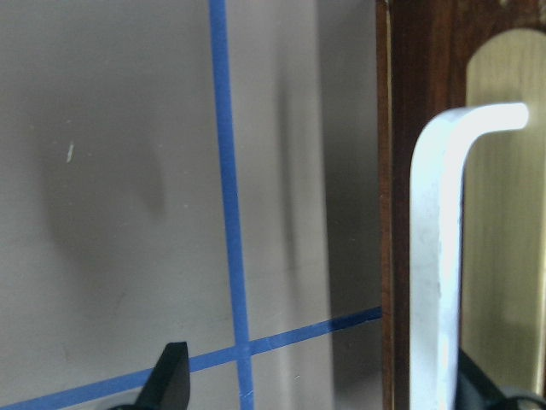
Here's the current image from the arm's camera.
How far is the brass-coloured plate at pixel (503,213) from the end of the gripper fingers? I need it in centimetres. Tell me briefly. 9.0cm from the fingertips.
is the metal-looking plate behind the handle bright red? no, the plate behind it is a dull brass or gold colour.
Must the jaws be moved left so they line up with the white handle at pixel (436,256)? no
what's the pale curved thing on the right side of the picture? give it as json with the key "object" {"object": "white handle"}
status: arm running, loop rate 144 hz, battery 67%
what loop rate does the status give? 144 hz
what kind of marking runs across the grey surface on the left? crossing blue lines
